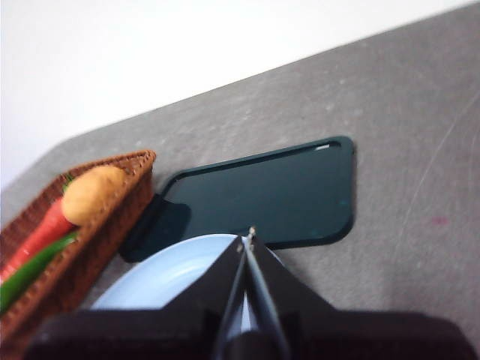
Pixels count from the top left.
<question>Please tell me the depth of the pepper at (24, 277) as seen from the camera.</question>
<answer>Around 36.7 centimeters.</answer>
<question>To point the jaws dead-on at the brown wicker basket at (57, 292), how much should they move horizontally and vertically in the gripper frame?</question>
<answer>It's 17.7 centimeters left and 14.2 centimeters down in the gripper's frame.</answer>
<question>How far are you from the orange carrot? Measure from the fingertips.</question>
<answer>The orange carrot is 39.8 centimeters away.</answer>
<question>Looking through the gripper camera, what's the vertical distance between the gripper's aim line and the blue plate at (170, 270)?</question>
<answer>Estimate: 12.9 centimeters down.</answer>
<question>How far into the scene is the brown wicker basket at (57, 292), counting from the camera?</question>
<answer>It's 31.8 centimeters away.</answer>
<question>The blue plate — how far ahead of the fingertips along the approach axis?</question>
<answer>Roughly 16.9 centimeters ahead of the tips.</answer>
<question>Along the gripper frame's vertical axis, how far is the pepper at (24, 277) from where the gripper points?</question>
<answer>The gripper's vertical error to the pepper at (24, 277), expressed in its own frame, is 16.0 centimeters down.</answer>
